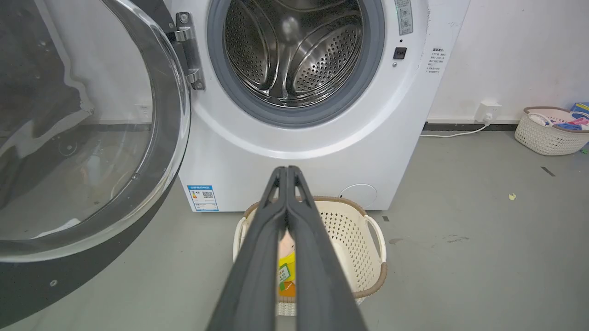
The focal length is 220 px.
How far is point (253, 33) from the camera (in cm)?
71.9
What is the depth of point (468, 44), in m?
0.90
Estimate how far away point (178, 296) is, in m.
0.52
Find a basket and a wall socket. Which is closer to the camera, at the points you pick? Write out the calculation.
Basket: at (346, 219), depth ≈ 58.1 cm
Wall socket: at (489, 108), depth ≈ 104.3 cm
Depths: 58.1 < 104.3
Closer: basket
